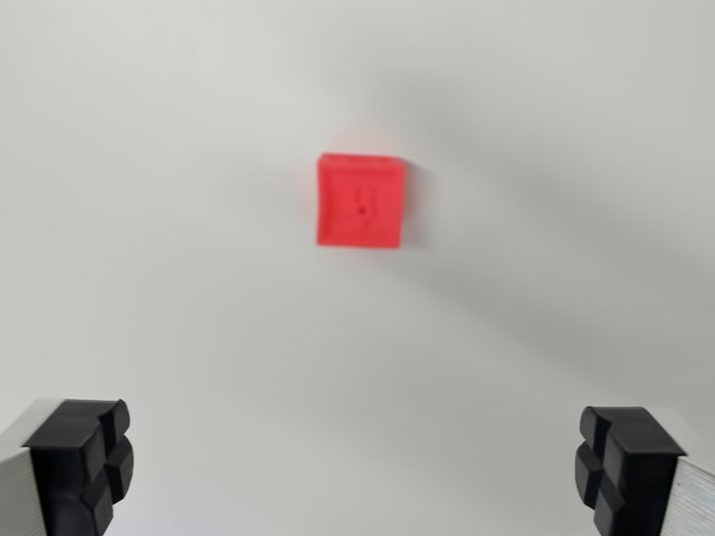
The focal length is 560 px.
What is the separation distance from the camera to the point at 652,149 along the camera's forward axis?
1.271 ft

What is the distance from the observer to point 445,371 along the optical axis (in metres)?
0.44

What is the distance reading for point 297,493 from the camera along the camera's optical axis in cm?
47.0

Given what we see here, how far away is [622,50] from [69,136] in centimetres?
37.0

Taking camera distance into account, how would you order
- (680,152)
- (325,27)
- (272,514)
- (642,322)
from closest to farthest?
(325,27) < (680,152) < (642,322) < (272,514)

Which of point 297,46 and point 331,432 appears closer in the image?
point 297,46

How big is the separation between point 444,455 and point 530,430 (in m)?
0.07

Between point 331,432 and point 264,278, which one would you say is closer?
point 264,278

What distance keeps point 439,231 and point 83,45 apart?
10.42 inches

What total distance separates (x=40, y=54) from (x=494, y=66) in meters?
0.29

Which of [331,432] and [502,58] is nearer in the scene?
[502,58]

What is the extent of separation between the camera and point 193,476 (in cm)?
46.5

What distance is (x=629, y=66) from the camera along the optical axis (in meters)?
0.37

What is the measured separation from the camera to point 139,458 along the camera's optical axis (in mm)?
459

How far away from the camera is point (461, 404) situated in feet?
1.46

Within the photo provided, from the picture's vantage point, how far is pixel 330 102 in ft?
1.24

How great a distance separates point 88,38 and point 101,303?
0.18m

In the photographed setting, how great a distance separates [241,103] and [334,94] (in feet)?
0.20

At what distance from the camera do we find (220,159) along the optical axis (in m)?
0.39

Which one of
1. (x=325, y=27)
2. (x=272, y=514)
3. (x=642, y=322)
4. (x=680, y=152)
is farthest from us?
(x=272, y=514)

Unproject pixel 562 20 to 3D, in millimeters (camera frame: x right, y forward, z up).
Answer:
(124, 364, 159)

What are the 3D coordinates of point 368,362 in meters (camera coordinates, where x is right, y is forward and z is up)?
(0.000, 0.434, -0.071)

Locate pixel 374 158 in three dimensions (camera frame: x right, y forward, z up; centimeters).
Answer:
(0.5, 37.8, 7.5)
